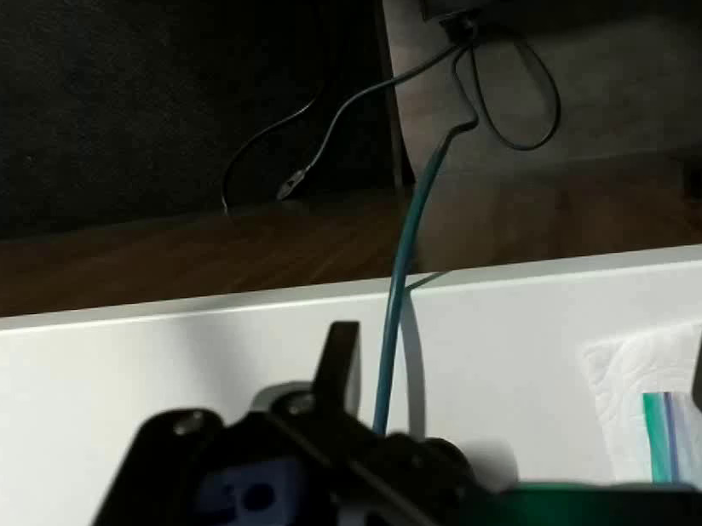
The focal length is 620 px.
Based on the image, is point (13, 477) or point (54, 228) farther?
point (54, 228)

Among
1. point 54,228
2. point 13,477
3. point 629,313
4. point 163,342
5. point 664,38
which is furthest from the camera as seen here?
point 54,228

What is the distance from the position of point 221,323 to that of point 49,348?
0.133 meters

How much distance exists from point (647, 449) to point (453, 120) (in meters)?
0.928

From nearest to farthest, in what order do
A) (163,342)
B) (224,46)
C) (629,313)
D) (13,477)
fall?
(629,313)
(163,342)
(13,477)
(224,46)

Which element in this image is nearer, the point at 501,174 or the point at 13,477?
the point at 13,477

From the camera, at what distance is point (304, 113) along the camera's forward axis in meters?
1.264

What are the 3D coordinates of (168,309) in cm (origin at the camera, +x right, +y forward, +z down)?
(-11.9, 42.3, 3.1)

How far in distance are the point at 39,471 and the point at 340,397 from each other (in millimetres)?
447

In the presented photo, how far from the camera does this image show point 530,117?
3.798ft

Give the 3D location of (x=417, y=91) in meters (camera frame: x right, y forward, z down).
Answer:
(0.130, 1.201, -0.329)

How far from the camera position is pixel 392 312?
362 mm

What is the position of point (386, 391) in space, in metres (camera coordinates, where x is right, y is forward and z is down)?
(0.021, 0.368, 0.077)

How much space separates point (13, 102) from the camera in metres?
1.452

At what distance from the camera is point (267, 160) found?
4.305ft

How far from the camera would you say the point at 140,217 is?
1.435m

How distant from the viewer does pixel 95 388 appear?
451mm

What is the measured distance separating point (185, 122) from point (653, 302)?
3.859ft

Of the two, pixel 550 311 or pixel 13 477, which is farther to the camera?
pixel 13 477

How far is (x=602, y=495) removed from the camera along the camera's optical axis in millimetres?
91

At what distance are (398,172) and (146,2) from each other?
0.603m

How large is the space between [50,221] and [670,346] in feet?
4.807

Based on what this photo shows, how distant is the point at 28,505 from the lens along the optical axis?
19.60 inches
